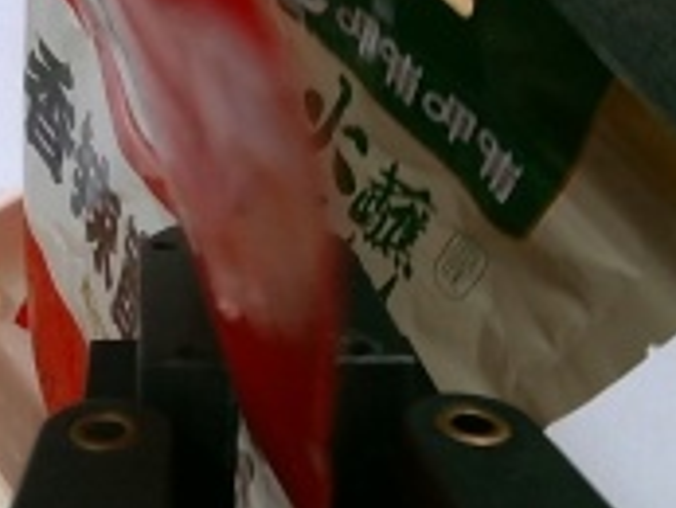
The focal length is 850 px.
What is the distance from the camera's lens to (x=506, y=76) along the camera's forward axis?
0.446 ft

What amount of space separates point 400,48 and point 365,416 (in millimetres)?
92

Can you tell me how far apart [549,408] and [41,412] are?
14.8cm

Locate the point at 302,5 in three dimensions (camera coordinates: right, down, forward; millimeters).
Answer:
(-7, -48, 165)

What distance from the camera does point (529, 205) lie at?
5.74 inches

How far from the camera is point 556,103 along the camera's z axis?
0.129 metres

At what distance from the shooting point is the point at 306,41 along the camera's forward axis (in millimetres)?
169

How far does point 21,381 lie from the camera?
0.793ft

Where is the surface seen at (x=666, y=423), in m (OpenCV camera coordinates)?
(0.110, 0.058, 0.321)

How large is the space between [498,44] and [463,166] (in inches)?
1.01

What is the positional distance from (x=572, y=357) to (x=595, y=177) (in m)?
0.037

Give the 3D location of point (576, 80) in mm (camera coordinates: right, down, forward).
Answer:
(32, -24, 124)

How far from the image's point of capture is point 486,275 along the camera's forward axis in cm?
16.2

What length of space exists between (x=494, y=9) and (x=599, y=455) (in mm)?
213

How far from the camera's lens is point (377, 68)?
0.159m

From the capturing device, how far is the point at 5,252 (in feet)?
0.742

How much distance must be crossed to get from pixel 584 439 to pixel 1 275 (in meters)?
0.199

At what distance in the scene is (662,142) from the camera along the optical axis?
4.45 inches
